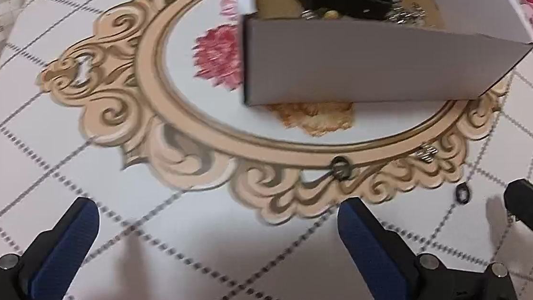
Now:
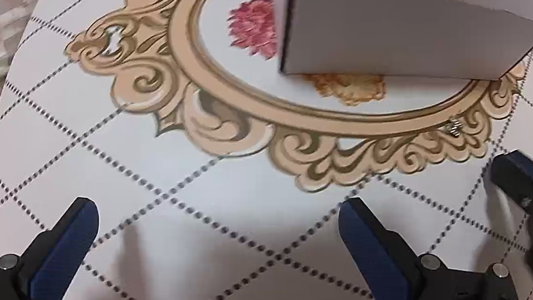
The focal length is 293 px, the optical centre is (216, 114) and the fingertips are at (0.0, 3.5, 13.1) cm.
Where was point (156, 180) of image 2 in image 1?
[123, 212]
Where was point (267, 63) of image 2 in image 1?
[231, 94]
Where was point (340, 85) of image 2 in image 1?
[305, 115]
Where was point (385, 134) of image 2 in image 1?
[352, 164]
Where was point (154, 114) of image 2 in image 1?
[120, 147]
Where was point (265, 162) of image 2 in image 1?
[227, 195]
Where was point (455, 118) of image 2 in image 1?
[428, 144]
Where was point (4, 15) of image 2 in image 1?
out of view
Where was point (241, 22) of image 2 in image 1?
[206, 51]
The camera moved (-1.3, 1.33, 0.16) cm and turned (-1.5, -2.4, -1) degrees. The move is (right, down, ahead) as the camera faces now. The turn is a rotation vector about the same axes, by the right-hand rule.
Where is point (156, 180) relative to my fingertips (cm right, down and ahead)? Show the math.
Same point in image 1: (123, 212)
Lens distortion: too large to triangulate
Depth by eye: about 14.3 cm
Right of the camera: about -3.1 cm
Down from the camera: about 3.3 cm
Offset = (right, down, depth) - fingertips = (-3.1, 3.3, 14.3) - (0.0, 3.5, 13.1) = (-3.1, -0.2, 1.2) cm
Between the fingers? maybe
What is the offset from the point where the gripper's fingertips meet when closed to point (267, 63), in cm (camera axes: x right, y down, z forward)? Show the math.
Same point in image 1: (231, 94)
Lens distortion: small
With the camera's turn undone = (231, 94) rotated by (1.5, 2.4, 1) degrees = (244, 87)
Disparity in y = 87 - 63 = 24 px
Pixels from centre = 87 - 114 = -27 px
Depth = (focal length * move down - pixels from centre * move ahead) / disparity = (293 * 1.33 - (-27) * 0.16) / 24 = (389.69 - (-4.32)) / 24 = 394.01 / 24 = 16.4 cm
Right of the camera = (x - centre x) * depth / focal length = (267 - 216) * 16.4 / 293 = 2.9 cm
Down from the camera = (y - centre y) * depth / focal length = (63 - 114) * 16.4 / 293 = -2.9 cm
Offset = (right, down, depth) - fingertips = (2.9, -2.9, 16.4) - (0.0, 3.5, 13.1) = (2.9, -6.4, 3.3) cm
Between the fingers? no
